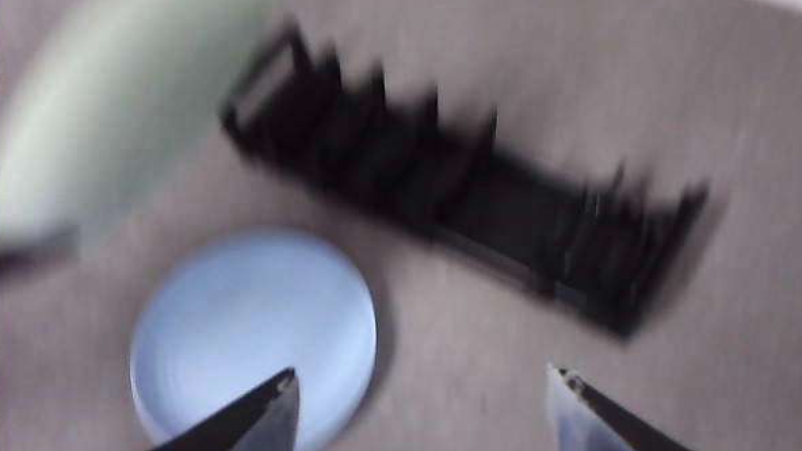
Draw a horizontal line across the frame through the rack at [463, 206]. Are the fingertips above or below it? Below
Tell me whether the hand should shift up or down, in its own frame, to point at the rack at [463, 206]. Down
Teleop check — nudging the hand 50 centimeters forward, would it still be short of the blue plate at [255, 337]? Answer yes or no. No
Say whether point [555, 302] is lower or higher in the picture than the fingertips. Higher
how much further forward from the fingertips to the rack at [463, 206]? 41.3 centimeters
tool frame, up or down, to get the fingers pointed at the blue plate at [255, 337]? Down
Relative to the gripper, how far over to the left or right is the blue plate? Left: 15.1 centimeters
